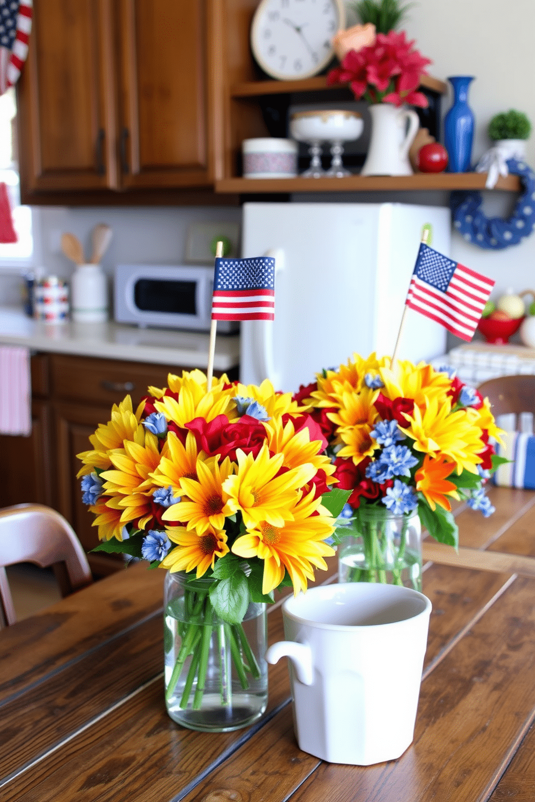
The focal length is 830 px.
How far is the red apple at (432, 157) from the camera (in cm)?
237.5
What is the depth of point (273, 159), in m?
2.568
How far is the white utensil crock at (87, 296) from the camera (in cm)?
333.8
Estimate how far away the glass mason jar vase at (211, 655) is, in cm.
77.8
